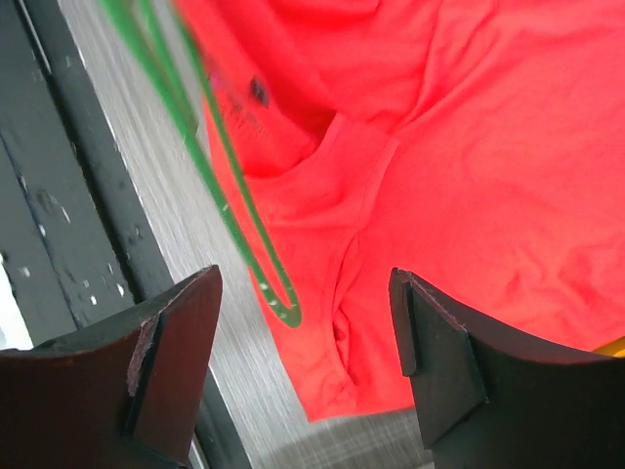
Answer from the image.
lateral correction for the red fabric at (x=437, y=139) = right
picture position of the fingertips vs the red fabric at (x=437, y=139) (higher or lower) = lower
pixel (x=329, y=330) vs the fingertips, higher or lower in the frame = lower
